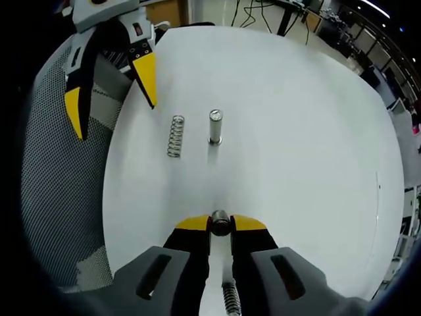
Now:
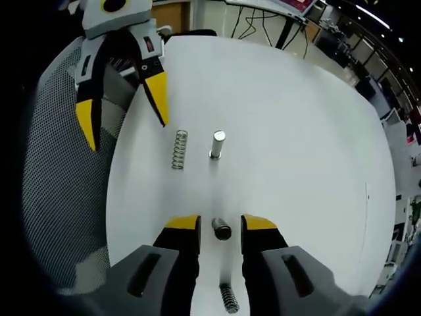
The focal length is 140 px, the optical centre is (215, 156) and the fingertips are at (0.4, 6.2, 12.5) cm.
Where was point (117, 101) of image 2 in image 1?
[114, 95]
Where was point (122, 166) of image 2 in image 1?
[117, 158]
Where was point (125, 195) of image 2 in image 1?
[120, 189]
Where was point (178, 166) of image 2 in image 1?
[174, 154]
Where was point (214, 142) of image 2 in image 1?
[211, 123]
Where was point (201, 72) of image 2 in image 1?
[199, 60]
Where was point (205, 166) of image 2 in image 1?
[204, 153]
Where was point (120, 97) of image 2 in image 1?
[116, 90]
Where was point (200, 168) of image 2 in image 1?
[198, 155]
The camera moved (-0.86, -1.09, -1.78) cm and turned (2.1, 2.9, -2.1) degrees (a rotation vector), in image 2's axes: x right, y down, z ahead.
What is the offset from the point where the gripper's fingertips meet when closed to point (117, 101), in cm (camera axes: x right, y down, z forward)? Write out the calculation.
Match in image 1: (114, 95)
Lens distortion: too large to triangulate
Depth by eye ≈ 20.1 cm
Right of the camera ≈ -18.5 cm
Down from the camera ≈ -10.4 cm
Offset = (right, down, depth) - fingertips = (-18.5, -10.4, 20.1) - (0.4, 6.2, 12.5) = (-18.9, -16.6, 7.6) cm
Is that point where the fingertips would close? no
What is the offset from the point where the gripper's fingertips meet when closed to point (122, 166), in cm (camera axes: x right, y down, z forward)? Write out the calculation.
Match in image 1: (117, 158)
Lens distortion: too large to triangulate
Depth by eye ≈ 17.6 cm
Right of the camera ≈ -14.0 cm
Down from the camera ≈ 1.4 cm
Offset = (right, down, depth) - fingertips = (-14.0, 1.4, 17.6) - (0.4, 6.2, 12.5) = (-14.4, -4.8, 5.1) cm
Is that point where the fingertips would close? no
